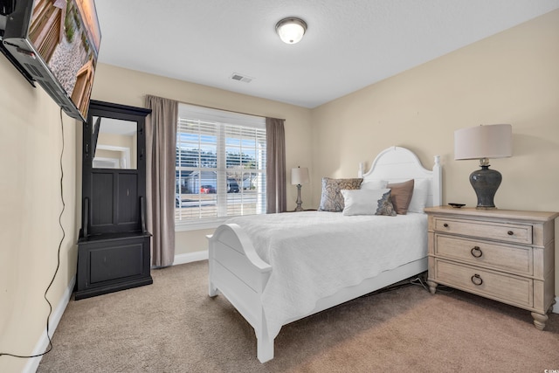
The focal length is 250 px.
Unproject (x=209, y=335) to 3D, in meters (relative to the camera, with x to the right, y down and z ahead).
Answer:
(-0.50, 1.05, 1.77)

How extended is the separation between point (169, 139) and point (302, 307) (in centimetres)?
273

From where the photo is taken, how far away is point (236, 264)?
1.89 meters

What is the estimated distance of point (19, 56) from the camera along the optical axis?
94 centimetres

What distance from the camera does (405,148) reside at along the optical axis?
3.21 metres

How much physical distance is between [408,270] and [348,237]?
3.10 ft

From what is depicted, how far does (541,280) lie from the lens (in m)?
1.81

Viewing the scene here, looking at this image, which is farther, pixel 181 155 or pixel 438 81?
pixel 181 155

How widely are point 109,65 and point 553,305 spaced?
5.04 m

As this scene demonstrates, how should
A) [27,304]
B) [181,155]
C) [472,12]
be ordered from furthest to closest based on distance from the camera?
[181,155] → [472,12] → [27,304]

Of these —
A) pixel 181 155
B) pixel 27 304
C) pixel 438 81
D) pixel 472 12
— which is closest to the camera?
pixel 27 304

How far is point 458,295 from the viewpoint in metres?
2.38

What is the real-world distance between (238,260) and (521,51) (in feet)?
10.2

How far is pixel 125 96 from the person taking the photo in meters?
3.11

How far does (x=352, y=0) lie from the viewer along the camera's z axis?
6.54 ft

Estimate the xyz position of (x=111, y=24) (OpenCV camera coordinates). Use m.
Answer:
(-1.54, -1.48, 2.29)

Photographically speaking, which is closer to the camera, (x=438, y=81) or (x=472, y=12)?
(x=472, y=12)

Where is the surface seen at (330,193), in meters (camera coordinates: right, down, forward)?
(0.67, 0.09, 3.27)

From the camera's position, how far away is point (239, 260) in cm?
183

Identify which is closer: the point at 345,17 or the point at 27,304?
the point at 27,304

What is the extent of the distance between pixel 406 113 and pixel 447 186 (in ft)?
3.42

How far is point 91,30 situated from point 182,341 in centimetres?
204

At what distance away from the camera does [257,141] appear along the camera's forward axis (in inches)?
164
